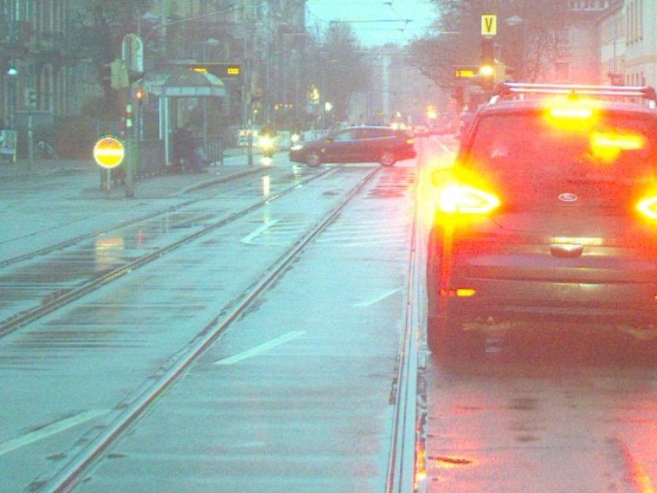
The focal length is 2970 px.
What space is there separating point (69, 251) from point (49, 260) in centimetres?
45

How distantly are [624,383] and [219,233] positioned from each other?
142 ft

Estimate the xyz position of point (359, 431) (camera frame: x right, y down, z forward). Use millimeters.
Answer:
(158, 928, 15094)

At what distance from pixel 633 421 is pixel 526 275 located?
3.38 meters

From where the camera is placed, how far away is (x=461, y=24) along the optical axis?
61.8 m

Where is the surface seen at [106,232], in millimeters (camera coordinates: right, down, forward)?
(-4553, -279, 61332)

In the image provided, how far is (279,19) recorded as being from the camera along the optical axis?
61.6 metres

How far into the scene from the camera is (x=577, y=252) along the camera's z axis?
61.5 ft

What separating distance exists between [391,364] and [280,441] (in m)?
4.46

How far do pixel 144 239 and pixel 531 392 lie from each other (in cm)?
4455

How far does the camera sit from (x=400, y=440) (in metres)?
14.6

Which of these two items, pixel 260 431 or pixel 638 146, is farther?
pixel 638 146

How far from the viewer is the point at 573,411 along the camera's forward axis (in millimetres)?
16162

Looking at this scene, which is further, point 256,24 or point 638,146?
point 256,24

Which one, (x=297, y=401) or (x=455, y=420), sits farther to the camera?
(x=297, y=401)

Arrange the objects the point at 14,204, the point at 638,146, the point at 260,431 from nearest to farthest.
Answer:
the point at 260,431
the point at 638,146
the point at 14,204

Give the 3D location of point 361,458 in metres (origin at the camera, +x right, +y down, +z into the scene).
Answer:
(0.15, 0.97, 13.74)

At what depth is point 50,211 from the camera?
61.2 meters

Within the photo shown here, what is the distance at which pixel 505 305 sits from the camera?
18823mm

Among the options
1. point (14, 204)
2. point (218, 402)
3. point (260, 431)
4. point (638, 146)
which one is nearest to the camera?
point (260, 431)

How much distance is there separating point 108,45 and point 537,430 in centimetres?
4639

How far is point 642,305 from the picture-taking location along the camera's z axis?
1868cm

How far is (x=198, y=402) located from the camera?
1652 centimetres
